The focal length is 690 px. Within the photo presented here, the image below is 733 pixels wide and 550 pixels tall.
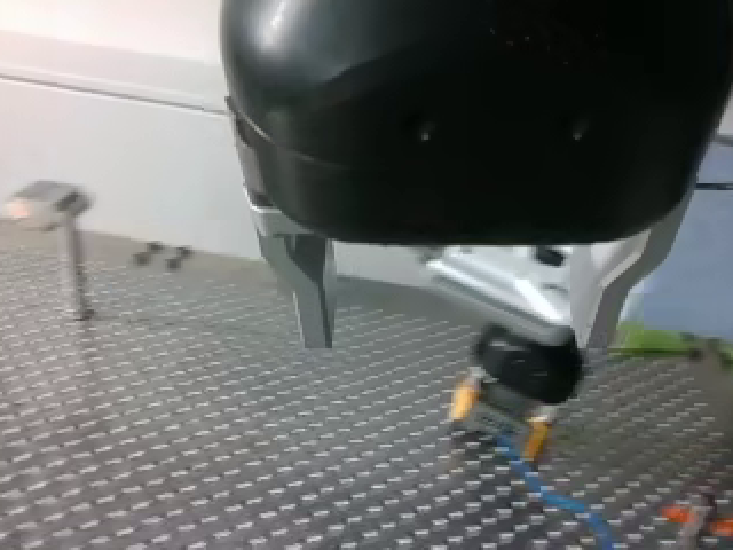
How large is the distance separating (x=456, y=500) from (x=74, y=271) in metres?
0.347

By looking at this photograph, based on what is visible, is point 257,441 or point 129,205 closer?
point 257,441

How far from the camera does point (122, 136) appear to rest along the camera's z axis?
1.149 m

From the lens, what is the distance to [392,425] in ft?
1.616

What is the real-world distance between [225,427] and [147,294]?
20.1 cm

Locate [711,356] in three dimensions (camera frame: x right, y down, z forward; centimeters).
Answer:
(32.3, 7.6, 63.7)

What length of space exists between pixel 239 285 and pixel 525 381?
0.319 m

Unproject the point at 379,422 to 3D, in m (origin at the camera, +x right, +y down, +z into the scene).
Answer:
(0.009, 0.106, 0.494)

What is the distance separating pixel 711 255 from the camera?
83.2 cm

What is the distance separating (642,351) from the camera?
62.9cm

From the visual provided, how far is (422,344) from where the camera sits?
59.8cm

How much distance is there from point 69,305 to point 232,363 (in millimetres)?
144

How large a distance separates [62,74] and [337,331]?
2.607 feet

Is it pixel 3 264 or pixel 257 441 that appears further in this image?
pixel 3 264

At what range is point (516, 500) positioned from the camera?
0.436 m

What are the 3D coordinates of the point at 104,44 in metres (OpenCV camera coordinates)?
(-0.465, -0.409, 1.286)

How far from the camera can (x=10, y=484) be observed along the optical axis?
406 millimetres

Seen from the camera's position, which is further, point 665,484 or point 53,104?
point 53,104

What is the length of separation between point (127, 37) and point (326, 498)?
1.095 meters

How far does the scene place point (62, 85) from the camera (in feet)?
3.746

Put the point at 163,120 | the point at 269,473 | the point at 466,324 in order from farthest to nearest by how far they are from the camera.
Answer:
1. the point at 163,120
2. the point at 466,324
3. the point at 269,473

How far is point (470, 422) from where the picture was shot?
1.606 ft

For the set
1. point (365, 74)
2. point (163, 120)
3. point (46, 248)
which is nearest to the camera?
point (365, 74)
